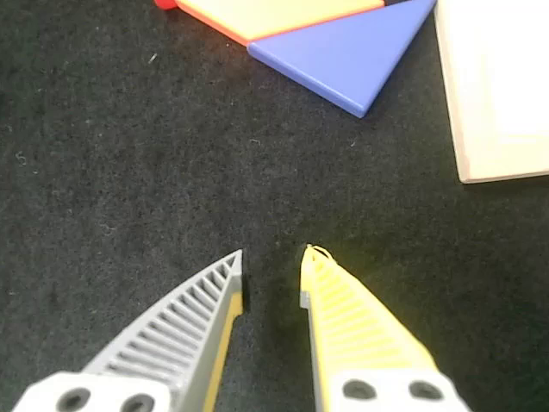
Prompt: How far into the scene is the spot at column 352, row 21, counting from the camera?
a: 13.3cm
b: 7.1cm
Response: a

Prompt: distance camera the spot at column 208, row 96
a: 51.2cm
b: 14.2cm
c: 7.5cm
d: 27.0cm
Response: b

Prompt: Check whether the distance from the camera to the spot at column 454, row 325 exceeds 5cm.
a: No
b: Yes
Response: b

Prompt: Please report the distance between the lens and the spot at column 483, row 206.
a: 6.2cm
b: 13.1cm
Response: b

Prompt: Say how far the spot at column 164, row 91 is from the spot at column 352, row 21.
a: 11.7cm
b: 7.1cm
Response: b

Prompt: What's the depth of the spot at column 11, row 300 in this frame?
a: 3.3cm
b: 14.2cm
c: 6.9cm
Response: b

